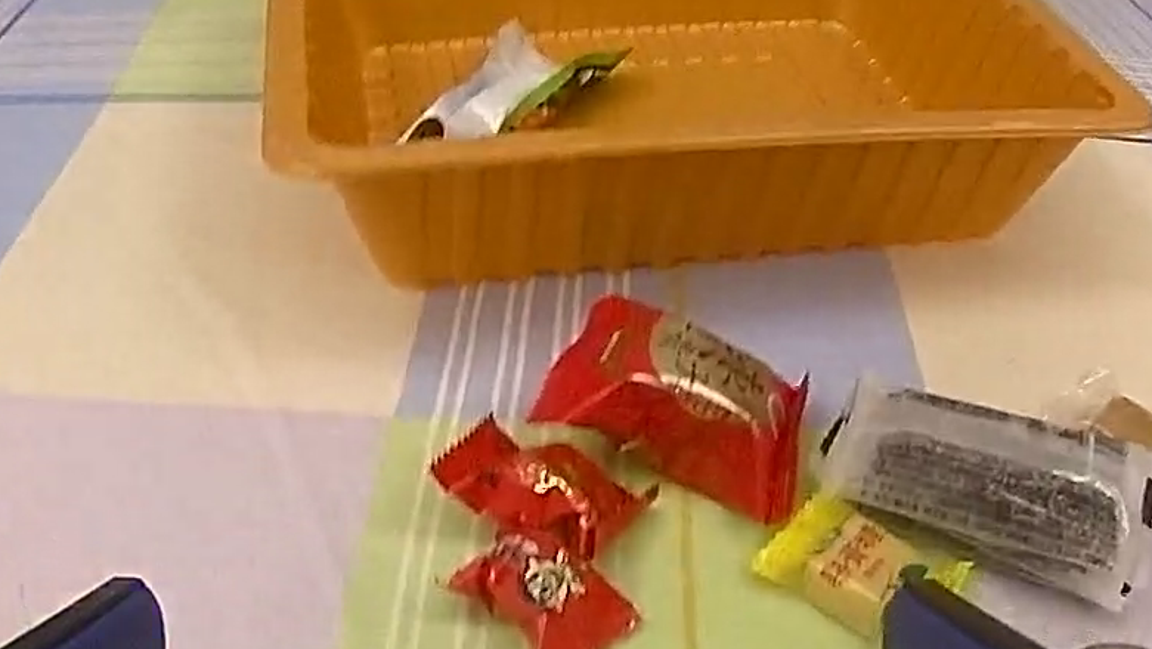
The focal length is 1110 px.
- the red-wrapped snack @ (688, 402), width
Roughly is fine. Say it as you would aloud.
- four centimetres
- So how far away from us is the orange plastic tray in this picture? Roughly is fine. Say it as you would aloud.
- forty-four centimetres
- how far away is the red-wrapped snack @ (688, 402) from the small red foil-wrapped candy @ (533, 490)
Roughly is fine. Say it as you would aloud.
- four centimetres
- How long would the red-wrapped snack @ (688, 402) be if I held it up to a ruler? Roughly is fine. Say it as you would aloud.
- six centimetres
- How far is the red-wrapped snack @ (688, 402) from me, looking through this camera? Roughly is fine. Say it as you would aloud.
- twenty-six centimetres
